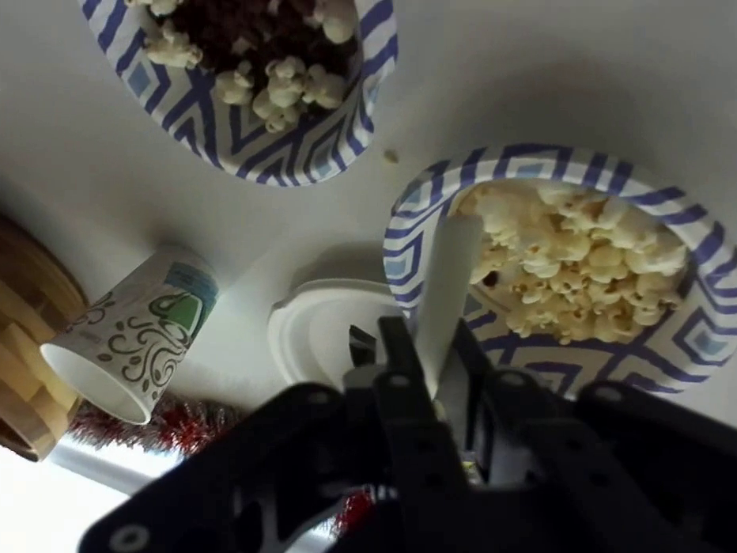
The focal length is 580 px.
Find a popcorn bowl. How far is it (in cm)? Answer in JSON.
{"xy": [709, 336], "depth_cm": 24.1}
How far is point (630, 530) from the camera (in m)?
0.076
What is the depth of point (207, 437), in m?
0.674
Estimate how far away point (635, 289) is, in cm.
26.8
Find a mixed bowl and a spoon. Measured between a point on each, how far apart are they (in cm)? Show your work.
Mixed bowl: pixel (305, 157), depth ≈ 27.4 cm
Spoon: pixel (449, 285), depth ≈ 14.9 cm
Gap across the image ≈ 7.3 cm
Depth gap = 27.4 − 14.9 = 12.5 cm
Straight-line distance = √(gap across the image² + depth gap²) = √(7.3² + 12.5²) = 14.5 cm
